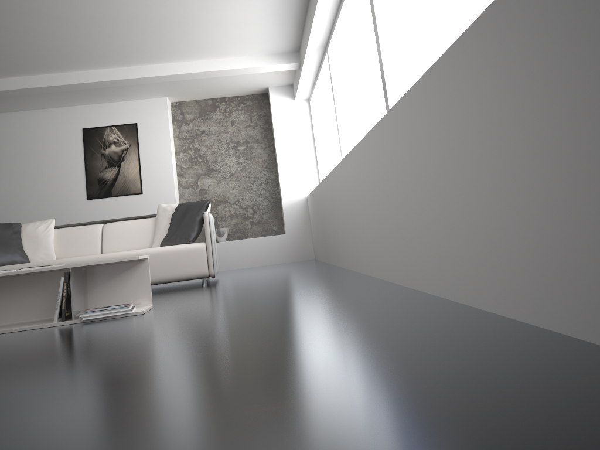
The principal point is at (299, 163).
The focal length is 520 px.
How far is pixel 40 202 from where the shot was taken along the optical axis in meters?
6.96

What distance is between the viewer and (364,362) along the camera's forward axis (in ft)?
3.95

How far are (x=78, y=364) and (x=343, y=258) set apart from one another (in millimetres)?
3145

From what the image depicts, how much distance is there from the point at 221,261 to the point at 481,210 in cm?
576

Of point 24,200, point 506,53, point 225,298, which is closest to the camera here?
point 506,53

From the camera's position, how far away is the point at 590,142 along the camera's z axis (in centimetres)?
106

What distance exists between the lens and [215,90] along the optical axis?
23.9 feet

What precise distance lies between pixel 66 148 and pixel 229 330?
602cm

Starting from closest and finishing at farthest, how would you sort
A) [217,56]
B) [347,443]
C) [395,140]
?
[347,443], [395,140], [217,56]

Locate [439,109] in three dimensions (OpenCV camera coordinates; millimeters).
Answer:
(507, -193, 1873)

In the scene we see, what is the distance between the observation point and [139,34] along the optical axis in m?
5.14

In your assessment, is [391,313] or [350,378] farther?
[391,313]

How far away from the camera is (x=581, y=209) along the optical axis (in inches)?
43.9

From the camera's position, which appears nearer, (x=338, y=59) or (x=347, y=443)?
(x=347, y=443)

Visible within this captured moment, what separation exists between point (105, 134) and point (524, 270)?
21.9 feet

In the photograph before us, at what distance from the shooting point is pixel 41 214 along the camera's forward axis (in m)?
6.94

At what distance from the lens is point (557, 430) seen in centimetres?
71

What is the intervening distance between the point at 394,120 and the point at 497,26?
1.09 meters

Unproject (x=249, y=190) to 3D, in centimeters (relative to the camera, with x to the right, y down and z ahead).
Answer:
(-73, 39, 747)

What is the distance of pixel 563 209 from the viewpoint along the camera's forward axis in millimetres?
1179

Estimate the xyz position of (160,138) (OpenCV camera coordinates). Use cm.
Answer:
(-195, -34, 721)

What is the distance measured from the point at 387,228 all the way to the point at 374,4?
150 centimetres

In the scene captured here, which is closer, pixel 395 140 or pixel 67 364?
pixel 67 364
